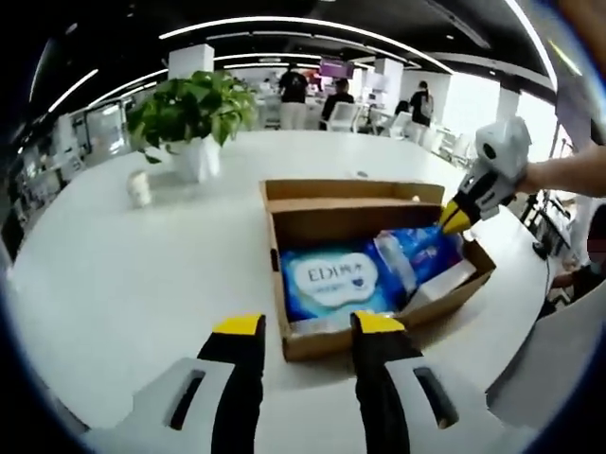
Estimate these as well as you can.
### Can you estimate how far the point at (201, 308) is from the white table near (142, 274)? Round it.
0.14 m.

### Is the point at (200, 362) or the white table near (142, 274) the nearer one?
The point at (200, 362).

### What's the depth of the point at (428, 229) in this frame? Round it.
0.26 m.

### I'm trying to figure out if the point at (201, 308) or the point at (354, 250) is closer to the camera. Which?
The point at (201, 308).

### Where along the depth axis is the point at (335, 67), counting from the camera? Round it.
2.59 m.

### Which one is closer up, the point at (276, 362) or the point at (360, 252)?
The point at (276, 362).

